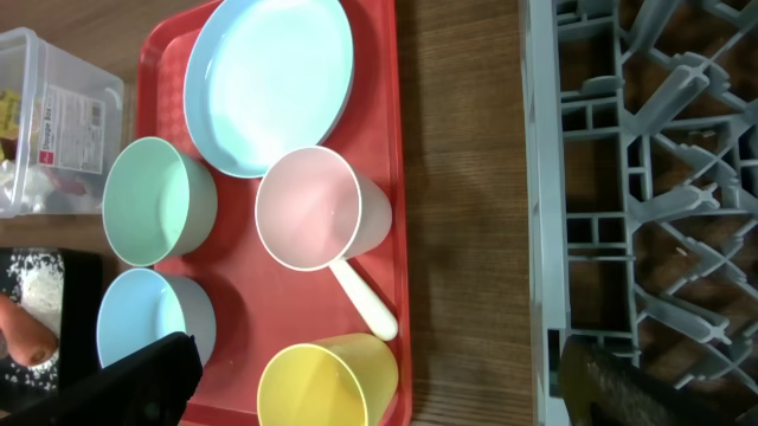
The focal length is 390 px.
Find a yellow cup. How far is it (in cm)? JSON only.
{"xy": [327, 385], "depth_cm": 29.0}
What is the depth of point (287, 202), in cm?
26.8
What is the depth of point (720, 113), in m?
0.22
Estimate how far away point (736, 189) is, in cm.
20.8
